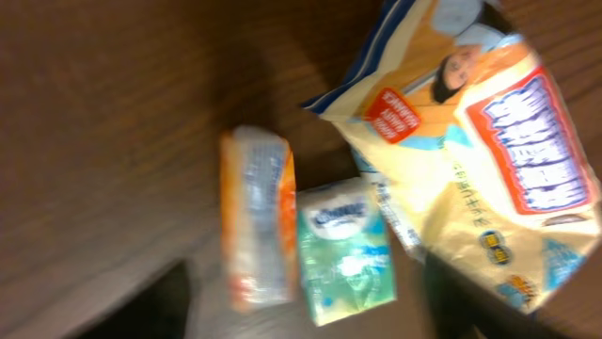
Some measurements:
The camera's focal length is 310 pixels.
The longest side of the wipes pack near <341, 234> is approximately 79 millimeters.
For the wipes pack near <341, 234> versus the packet near <446, 108>, closer to the camera is the packet.
The span of the wipes pack near <341, 234> from edge to edge is 54 millimeters.
In the real scene, the packet near <446, 108> and the wipes pack near <341, 234> are separated by 87 millimeters, point to point.
